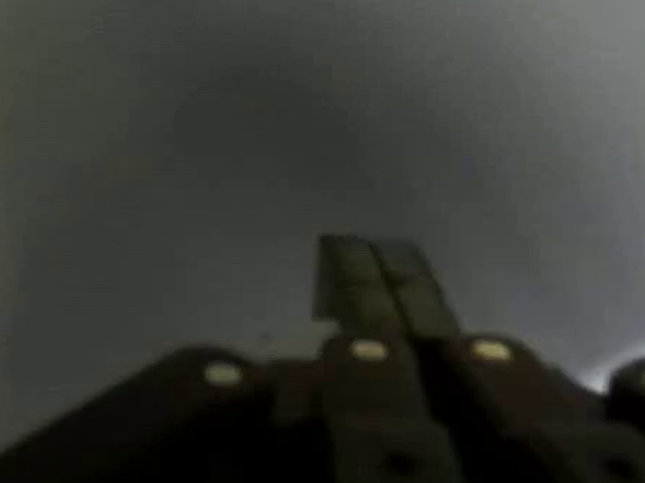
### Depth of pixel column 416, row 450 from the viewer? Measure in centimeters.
roughly 10.0 cm

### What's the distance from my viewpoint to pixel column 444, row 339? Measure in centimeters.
roughly 13.2 cm

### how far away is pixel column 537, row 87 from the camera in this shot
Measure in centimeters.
roughly 25.1 cm

